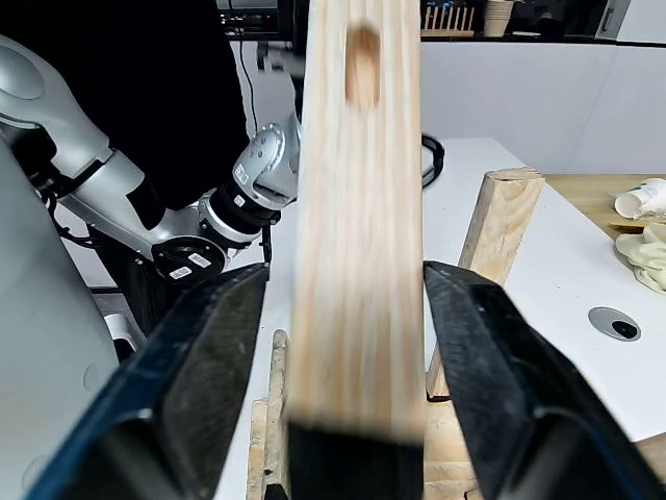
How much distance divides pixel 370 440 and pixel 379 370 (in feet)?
0.06

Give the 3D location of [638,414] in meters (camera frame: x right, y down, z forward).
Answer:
(0.311, 0.162, 0.326)

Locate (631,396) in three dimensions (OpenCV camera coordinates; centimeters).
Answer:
(31.7, 15.0, 34.2)

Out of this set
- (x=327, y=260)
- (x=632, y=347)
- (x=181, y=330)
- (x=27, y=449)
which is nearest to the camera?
(x=181, y=330)

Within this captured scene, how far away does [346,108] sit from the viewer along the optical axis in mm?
101

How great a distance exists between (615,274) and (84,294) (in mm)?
683

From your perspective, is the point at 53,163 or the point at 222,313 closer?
the point at 222,313

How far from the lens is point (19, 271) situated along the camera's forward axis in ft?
0.64

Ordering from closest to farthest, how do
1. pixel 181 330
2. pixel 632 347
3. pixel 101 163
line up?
pixel 181 330, pixel 101 163, pixel 632 347

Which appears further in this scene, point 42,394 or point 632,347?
point 632,347

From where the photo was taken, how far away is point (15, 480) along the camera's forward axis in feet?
0.61

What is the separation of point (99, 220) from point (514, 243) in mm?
351

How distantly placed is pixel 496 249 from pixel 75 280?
31.2 cm

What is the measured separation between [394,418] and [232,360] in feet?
0.14

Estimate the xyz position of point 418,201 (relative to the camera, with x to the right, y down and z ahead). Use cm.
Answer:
(2.4, -1.8, 9.6)

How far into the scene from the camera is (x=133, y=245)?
0.31m

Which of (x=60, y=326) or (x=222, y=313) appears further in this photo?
(x=60, y=326)

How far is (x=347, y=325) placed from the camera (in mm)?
86

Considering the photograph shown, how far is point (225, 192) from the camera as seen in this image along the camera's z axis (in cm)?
29.9

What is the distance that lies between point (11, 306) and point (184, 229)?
0.476 feet

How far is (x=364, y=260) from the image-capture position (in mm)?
91

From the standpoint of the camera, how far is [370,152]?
0.10 m

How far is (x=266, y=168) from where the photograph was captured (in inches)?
10.40
